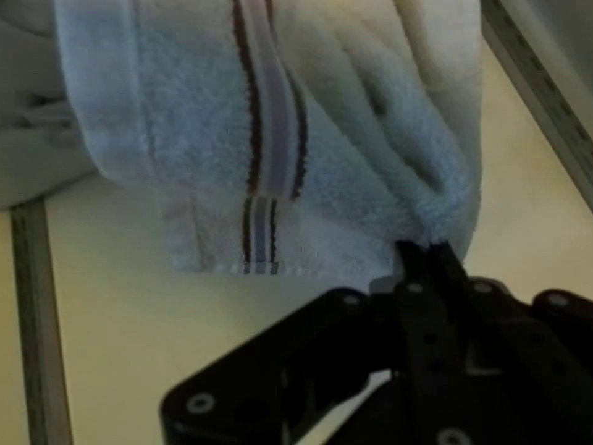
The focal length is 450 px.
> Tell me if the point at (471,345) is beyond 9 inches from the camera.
No
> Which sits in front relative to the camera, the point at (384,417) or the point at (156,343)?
The point at (384,417)
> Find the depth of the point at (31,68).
Approx. 19.0 inches
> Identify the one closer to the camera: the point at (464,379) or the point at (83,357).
The point at (464,379)
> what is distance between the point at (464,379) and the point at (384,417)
Approx. 0.7 inches
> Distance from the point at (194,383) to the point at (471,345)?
Approx. 2.8 inches
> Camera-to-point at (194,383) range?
Approx. 3.6 inches
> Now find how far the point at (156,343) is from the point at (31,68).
Approx. 12.4 inches
